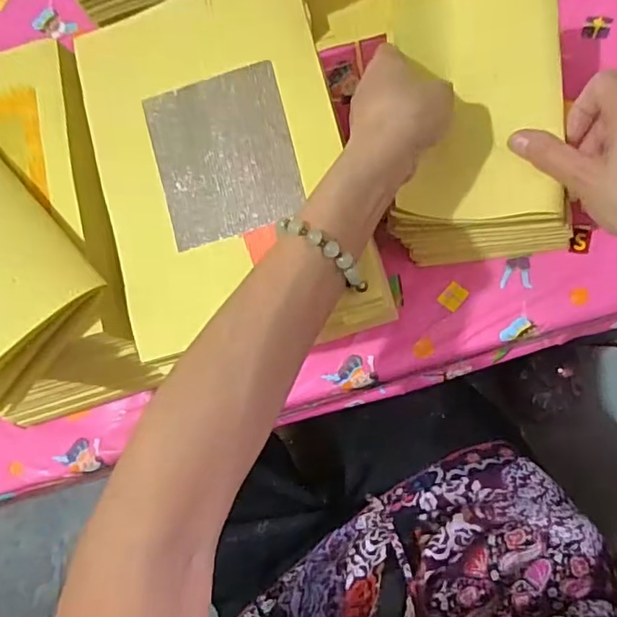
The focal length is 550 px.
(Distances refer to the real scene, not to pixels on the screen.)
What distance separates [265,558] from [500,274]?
0.402 m

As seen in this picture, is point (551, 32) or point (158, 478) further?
point (551, 32)

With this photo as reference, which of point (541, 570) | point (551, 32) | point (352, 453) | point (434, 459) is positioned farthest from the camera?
point (352, 453)

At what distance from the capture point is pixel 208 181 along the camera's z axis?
1.214 feet

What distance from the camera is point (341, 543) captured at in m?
0.519

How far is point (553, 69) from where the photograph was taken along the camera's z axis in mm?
364

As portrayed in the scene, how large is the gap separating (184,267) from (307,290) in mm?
114

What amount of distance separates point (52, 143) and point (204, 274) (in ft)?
0.487

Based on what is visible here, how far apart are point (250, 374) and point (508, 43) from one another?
292mm

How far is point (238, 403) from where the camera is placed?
0.253 meters

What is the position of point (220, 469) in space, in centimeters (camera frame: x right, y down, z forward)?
(-4.0, 7.4, 24.9)

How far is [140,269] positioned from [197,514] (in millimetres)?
180

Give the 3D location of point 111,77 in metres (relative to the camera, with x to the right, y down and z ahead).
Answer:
(-0.128, -0.151, 0.384)

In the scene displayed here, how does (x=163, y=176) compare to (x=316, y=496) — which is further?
(x=316, y=496)

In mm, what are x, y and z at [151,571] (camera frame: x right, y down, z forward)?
(-64, 107, 222)

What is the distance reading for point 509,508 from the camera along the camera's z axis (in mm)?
457

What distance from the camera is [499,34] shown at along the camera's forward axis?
379mm

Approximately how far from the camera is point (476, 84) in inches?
15.16

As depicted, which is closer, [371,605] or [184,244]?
[184,244]

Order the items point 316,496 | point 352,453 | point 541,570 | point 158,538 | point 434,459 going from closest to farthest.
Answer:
point 158,538, point 541,570, point 434,459, point 352,453, point 316,496

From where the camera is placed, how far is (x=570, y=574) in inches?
15.76

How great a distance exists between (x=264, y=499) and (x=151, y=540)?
541 millimetres

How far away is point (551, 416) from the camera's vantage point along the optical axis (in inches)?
38.22
